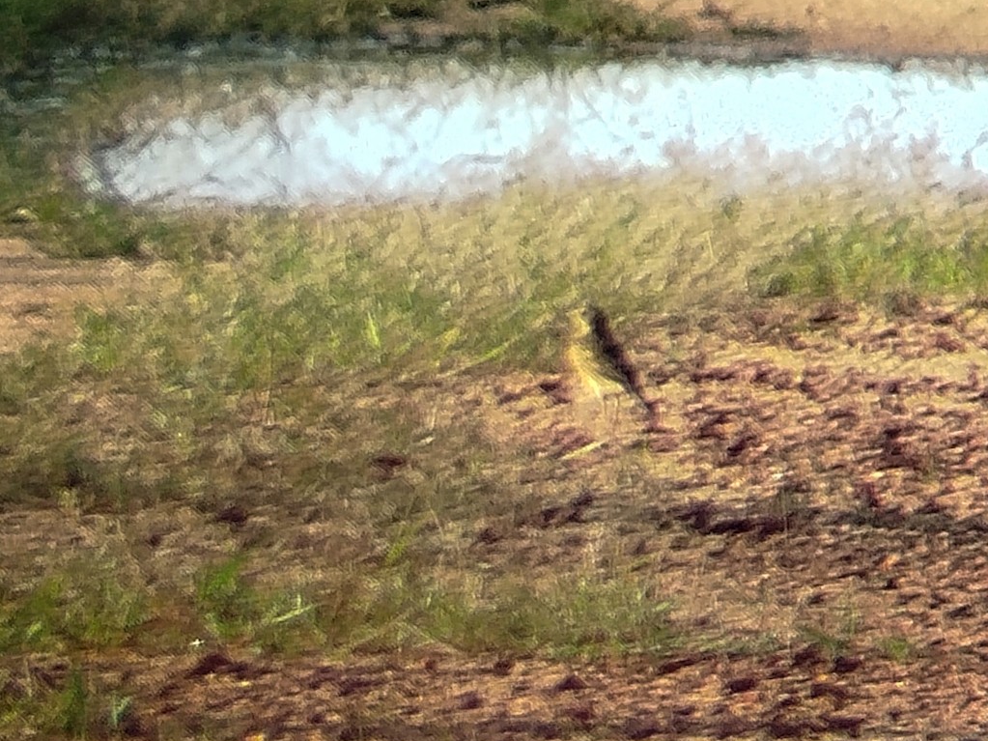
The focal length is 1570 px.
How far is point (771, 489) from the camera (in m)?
1.898
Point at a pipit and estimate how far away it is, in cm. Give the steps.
Position in the image: (601, 359)
Endpoints: (572, 310), (648, 413)
Size in pixels = sqrt((648 - 572)^2 + (413 - 310)^2) = 128 px
Physical size: about 15.5 cm
Distance = focal length * physical size / size in pixels = 1570 * 15.5 / 128 = 190.1 cm
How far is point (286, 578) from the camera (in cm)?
184.3
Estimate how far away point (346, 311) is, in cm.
190.1
